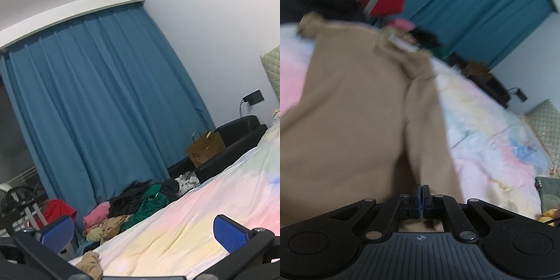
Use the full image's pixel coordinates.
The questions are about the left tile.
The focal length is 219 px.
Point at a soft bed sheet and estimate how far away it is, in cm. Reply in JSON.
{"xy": [272, 206], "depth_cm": 45.7}
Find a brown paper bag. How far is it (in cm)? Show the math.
Position in the image: (206, 148)
Edge pixels: (189, 158), (221, 136)
Span in pixels = √((221 - 189)² + (158 - 136)²) = 39 px
Actual span ≈ 31.3 cm
Distance = focal length × actual span / span in pixels = 219 × 31.3 / 39 = 175.8 cm
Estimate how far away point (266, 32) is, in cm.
102.0
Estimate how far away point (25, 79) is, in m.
1.628
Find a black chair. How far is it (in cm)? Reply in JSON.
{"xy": [234, 147], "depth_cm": 130.0}
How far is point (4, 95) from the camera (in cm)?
178.8
